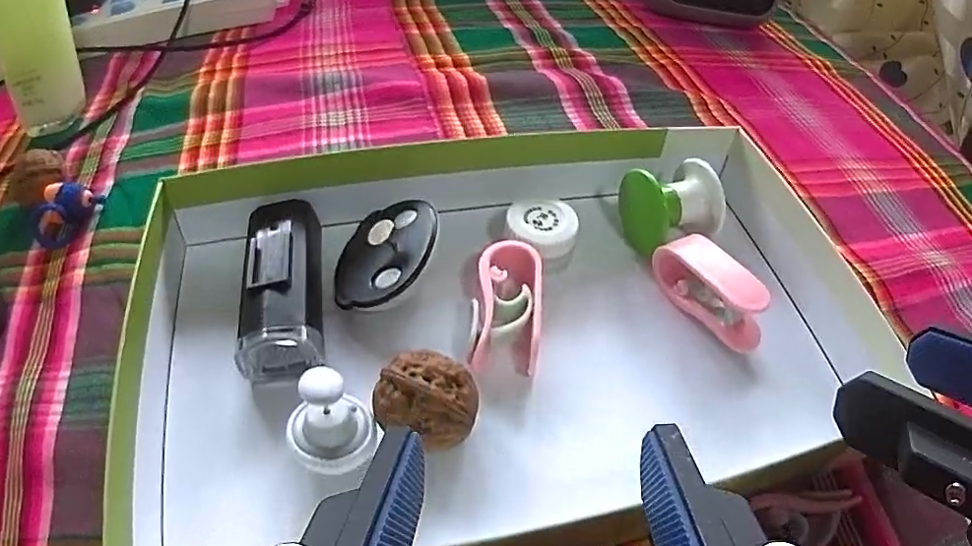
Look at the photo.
Given a 38 mm finger opening, is the pink clip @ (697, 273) narrow enough? True or false?
true
Should the pink clip be moved right or left so that it lands in the horizontal middle of the photo?
left
